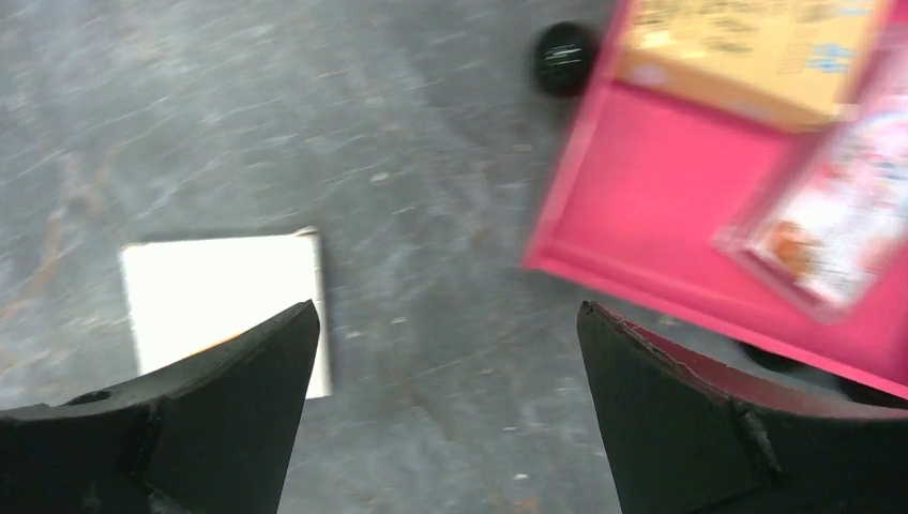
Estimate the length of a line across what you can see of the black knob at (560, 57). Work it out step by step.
Physical size ≈ 2.4 cm
Edges: (534, 49), (591, 68)
Size in the image = √((591 - 534)² + (68 - 49)²) = 60 px
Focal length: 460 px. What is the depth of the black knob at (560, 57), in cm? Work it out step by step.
Depth = focal length × physical size / size in the image = 460 × 2.4 / 60 = 18.4 cm
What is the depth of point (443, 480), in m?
0.261
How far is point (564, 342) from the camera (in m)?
0.263
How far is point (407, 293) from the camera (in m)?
0.237
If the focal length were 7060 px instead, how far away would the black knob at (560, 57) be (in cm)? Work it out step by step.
Depth = focal length × physical size / size in the image = 7060 × 2.4 / 60 = 282.4 cm
